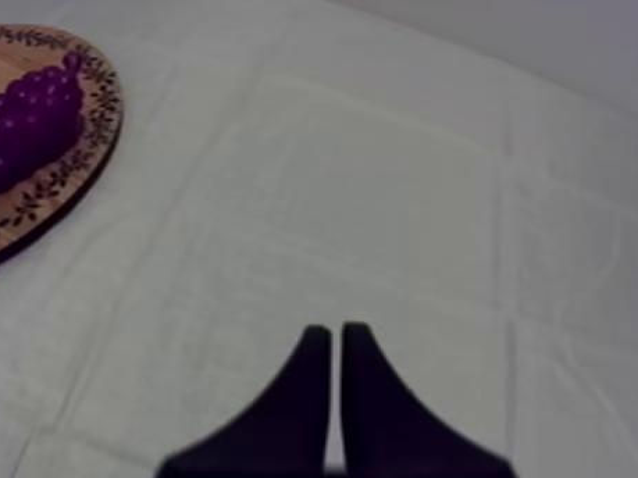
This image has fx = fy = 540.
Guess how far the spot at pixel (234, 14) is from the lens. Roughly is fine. 21 in
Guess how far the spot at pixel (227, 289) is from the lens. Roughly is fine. 12 in
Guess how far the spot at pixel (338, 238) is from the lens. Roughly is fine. 14 in
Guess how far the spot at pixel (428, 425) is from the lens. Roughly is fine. 3 in
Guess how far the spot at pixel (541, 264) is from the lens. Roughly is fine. 15 in
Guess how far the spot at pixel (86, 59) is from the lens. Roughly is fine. 17 in
